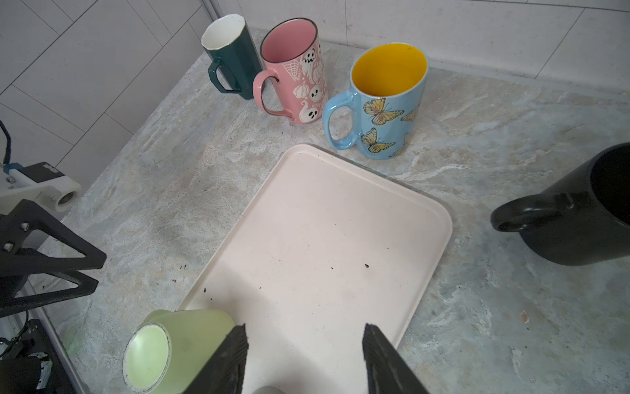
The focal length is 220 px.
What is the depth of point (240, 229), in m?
0.361
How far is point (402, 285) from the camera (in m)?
0.272
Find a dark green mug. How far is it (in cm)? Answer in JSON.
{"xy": [230, 54], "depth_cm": 37.5}
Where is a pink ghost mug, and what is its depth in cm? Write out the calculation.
Position in the image: (289, 47)
Edges: (255, 77), (323, 67)
Apparent size = sqrt((323 - 255)^2 + (77 - 67)^2) = 69 px
Physical size ≈ 10.3 cm
Depth = focal length * physical size / apparent size = 220 * 10.3 / 69 = 32.8 cm
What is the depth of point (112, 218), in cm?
45.2
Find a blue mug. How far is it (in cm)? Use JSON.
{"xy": [388, 74], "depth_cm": 28.9}
